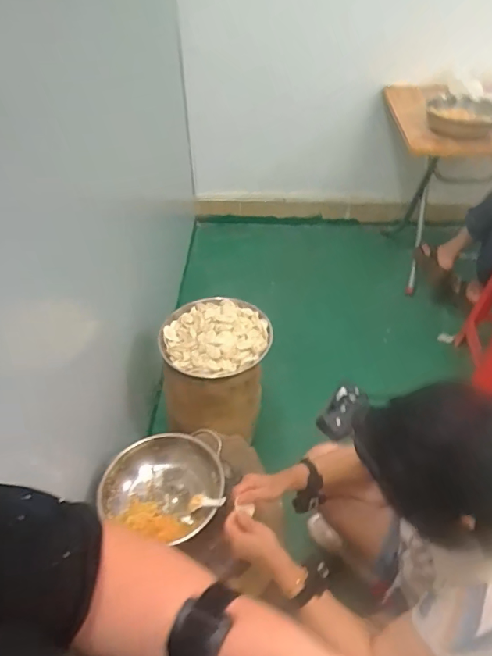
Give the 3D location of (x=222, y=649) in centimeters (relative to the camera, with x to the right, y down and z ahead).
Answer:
(-1.4, 19.5, 29.3)

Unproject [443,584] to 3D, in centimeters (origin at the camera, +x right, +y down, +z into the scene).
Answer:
(28.6, 37.3, 70.0)

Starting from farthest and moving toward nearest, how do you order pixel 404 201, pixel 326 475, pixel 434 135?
pixel 404 201 → pixel 434 135 → pixel 326 475

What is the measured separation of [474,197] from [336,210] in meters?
0.660

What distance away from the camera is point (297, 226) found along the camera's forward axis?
2396 mm

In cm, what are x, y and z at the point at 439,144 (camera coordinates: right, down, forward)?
(72.8, -69.3, 181.7)

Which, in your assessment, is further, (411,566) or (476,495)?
(411,566)

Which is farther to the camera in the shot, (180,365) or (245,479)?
(180,365)

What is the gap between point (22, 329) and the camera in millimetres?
1329

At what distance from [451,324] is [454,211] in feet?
1.945

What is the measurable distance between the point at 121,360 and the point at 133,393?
0.356 feet

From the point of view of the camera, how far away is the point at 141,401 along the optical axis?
55.55 inches

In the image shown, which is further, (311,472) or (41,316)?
(41,316)

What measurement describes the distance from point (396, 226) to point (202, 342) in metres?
1.561

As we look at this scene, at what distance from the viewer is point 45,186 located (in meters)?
0.771

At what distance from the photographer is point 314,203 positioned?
8.257 ft

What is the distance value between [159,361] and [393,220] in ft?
5.326

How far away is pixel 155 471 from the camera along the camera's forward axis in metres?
1.098

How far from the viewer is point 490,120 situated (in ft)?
5.539

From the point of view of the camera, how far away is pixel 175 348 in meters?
1.305

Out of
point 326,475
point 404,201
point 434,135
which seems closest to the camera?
point 326,475

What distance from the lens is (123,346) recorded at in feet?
4.408

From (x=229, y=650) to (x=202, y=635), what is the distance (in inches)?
0.76
